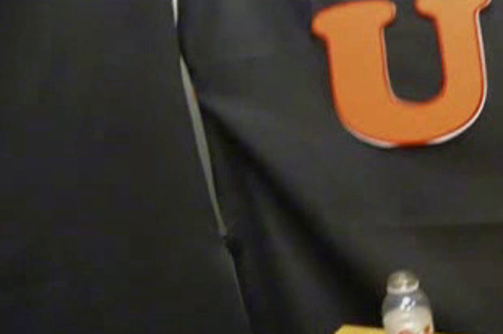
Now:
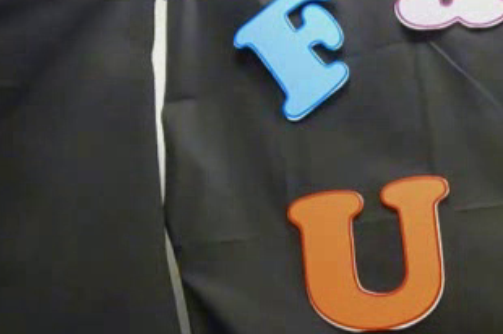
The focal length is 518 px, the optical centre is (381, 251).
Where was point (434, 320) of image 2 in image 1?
[474, 133]
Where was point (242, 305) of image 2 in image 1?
[264, 124]
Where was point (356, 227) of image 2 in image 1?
[388, 36]
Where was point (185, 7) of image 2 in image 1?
out of view
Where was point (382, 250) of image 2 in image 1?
[417, 59]
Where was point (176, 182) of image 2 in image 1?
[189, 7]
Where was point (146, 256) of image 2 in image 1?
[160, 84]
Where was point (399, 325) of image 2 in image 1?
[437, 137]
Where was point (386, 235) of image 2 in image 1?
[422, 44]
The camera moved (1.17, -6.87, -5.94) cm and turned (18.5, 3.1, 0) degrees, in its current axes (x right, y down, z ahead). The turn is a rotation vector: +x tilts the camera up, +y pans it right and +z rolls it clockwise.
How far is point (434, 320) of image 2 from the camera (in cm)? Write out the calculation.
Match in image 1: (474, 133)
Lens distortion: too large to triangulate
Depth ≈ 82.8 cm
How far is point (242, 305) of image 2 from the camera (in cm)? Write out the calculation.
Match in image 1: (264, 124)
Lens distortion: too large to triangulate
Depth ≈ 95.0 cm
